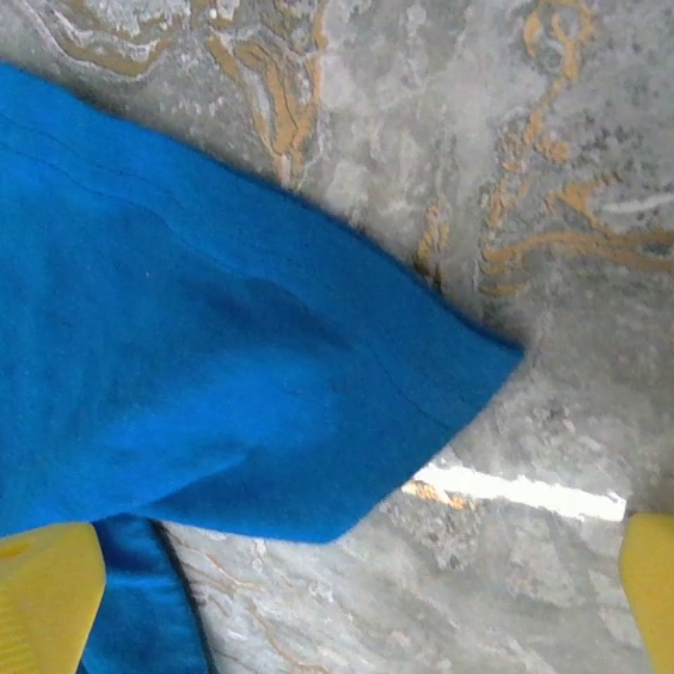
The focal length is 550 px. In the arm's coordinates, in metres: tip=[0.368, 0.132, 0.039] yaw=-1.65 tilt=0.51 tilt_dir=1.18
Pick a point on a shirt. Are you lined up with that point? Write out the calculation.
Shirt: pixel (157, 365)
Going straight down, the gripper lands at: (409, 485)
Offset right in the picture: about -0.057 m
Offset up in the picture: about 0.021 m
Picture right, in the arm's axes = (cos(yaw), sin(yaw)) = (cos(-1.65), sin(-1.65)) = (-0.079, -0.997)
Picture up, in the arm's axes = (-sin(yaw), cos(yaw)) = (0.997, -0.079)
Move = offset right * picture right + offset up * picture up = -0.057 * (-0.079, -0.997) + 0.021 * (0.997, -0.079) = (0.025, 0.055) m
New position = tip + move = (0.368, 0.132) + (0.025, 0.055) = (0.393, 0.187) m
Length of the move = sqrt(0.025^2 + 0.055^2) = 0.060 m
Lined up (within 0.02 m)? 0.060 >= 0.02, so no
